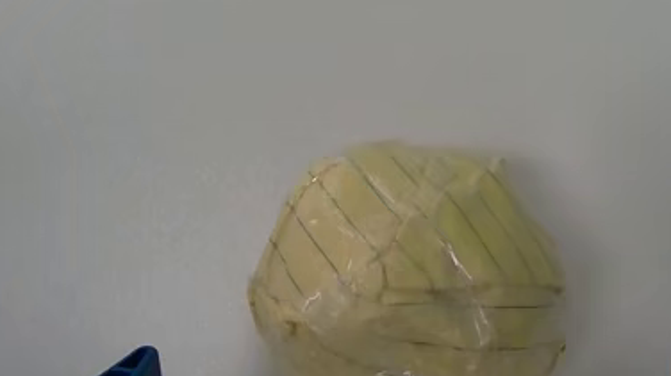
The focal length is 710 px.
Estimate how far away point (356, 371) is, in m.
0.13
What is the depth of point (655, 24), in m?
0.20
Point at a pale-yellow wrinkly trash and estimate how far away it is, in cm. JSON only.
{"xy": [388, 289], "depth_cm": 12.5}
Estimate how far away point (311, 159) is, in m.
0.20
